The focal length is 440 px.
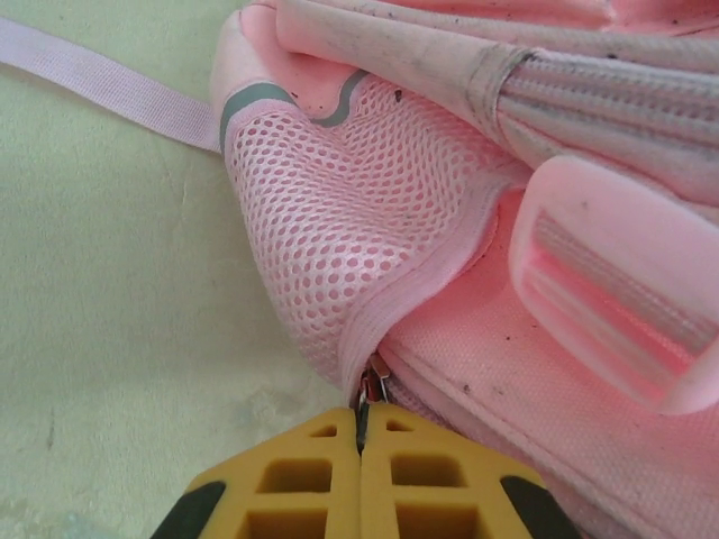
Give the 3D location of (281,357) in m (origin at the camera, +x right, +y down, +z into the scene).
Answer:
(-0.034, 0.041, 0.204)

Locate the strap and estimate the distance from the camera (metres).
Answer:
(102,84), 0.196 metres

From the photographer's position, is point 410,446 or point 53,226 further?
point 53,226

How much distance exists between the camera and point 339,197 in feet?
0.39

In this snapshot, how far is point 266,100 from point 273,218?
0.04 meters

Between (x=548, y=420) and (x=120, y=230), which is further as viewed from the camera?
(x=120, y=230)

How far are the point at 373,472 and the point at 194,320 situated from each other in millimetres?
152

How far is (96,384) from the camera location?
17.9 cm

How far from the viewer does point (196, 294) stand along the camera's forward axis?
0.654 feet

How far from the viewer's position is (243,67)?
14.0 cm

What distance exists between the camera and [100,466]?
17.2 cm

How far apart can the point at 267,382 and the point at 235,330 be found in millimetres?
28

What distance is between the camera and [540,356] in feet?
0.30

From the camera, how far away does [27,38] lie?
0.19m

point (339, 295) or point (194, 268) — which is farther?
point (194, 268)

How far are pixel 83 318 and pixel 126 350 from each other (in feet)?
0.07

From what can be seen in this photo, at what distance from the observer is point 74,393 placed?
0.18m

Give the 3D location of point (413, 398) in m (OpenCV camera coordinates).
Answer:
(0.012, 0.027, 0.093)
